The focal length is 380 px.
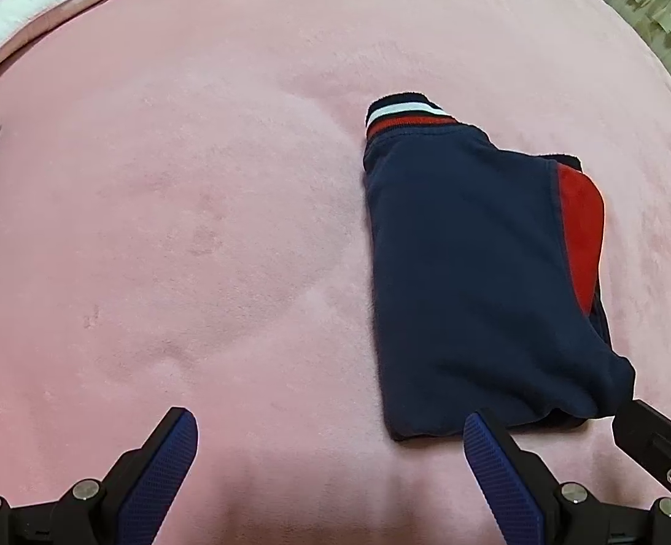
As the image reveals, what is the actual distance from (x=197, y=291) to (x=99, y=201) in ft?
0.417

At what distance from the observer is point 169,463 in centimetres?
8.8

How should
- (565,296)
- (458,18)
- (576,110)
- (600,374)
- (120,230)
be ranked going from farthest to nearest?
(458,18) > (576,110) > (120,230) > (565,296) > (600,374)

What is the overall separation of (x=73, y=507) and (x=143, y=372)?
0.521 ft

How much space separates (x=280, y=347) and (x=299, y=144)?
0.505ft

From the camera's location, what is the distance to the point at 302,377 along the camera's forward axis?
0.676ft

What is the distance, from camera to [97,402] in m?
0.195

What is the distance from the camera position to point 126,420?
0.192 meters

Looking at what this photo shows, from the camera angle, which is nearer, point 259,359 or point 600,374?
point 600,374

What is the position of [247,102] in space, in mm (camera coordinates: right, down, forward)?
(-74, -149, 298)

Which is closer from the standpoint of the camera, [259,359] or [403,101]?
[259,359]

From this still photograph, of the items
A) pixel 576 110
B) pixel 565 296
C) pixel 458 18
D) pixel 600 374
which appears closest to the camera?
pixel 600 374

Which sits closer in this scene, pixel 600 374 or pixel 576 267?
pixel 600 374

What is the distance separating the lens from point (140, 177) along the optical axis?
0.264m

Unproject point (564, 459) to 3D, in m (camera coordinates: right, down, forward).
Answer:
(0.146, 0.113, 0.185)

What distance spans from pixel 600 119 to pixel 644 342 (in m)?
0.241

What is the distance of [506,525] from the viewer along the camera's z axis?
7.2 centimetres

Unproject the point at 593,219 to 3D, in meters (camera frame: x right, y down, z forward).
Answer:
(0.175, -0.041, 0.213)

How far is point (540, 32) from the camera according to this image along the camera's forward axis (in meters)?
0.381

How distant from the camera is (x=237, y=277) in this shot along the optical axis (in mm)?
230

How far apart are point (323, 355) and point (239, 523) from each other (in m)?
0.109

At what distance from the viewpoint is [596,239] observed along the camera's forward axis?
21.1 centimetres

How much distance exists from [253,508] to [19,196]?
34.7 cm
